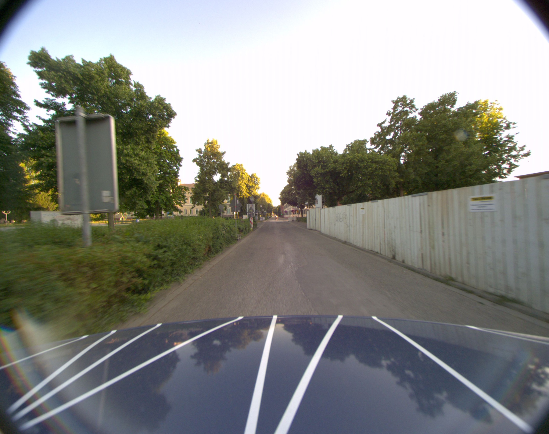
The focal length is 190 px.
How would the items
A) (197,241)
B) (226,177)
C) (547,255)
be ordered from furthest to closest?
1. (226,177)
2. (197,241)
3. (547,255)

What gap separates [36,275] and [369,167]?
20.1 m

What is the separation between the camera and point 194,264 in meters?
5.79

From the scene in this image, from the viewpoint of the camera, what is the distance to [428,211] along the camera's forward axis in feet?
15.5

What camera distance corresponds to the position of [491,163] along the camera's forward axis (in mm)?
17943

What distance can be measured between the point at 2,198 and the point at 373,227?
2084cm

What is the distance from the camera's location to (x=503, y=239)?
10.6 feet

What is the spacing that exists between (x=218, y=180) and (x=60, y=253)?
37326 mm

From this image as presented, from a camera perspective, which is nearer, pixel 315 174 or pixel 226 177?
pixel 315 174

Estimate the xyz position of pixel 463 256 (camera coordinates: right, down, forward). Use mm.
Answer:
(3824, 761, 3928)

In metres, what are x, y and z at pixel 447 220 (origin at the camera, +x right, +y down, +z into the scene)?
(3.78, 0.03, 4.23)

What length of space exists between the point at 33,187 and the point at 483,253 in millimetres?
20758

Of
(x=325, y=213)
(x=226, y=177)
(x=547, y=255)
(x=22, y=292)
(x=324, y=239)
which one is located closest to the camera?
(x=22, y=292)

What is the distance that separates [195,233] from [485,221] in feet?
22.5

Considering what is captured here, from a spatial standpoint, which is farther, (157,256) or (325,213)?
(325,213)

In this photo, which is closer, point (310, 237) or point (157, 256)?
point (157, 256)

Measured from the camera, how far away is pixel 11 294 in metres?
1.70

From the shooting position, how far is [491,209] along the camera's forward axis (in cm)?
338

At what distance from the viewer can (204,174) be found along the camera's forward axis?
109ft

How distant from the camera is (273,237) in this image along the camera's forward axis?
581 inches

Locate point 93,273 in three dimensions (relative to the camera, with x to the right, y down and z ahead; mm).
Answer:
(-2351, 706, 2493)

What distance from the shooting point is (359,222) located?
8.81 m

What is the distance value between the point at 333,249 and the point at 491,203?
6556 mm
